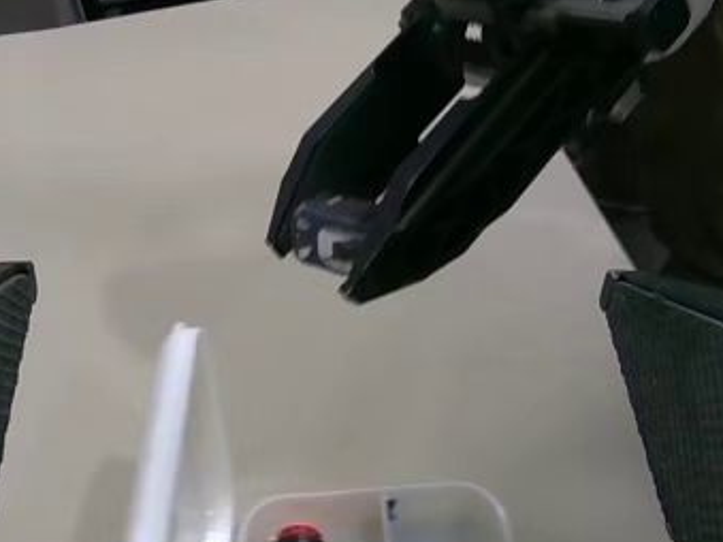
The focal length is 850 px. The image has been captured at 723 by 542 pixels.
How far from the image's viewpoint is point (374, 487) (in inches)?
11.97

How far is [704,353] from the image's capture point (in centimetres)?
8.5

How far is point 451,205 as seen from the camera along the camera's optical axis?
198 mm

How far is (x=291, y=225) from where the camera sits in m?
0.22

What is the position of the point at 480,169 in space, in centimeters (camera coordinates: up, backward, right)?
(2.4, -19.8, 2.7)

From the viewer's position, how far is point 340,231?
0.20 metres

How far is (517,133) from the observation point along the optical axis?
0.657ft

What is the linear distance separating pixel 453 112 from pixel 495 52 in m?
0.02

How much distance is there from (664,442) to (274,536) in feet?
0.70

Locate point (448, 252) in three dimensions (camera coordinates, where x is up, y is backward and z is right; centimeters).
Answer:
(0.5, -20.7, 2.0)

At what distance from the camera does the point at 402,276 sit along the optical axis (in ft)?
0.66

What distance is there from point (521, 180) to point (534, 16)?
1.53 inches

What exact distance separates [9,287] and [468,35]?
15.5 cm

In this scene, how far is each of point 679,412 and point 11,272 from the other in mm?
74

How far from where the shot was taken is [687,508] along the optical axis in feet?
0.29

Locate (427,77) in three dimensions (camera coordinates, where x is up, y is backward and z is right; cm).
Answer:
(5.3, -23.2, 1.8)

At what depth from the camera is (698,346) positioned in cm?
8.6
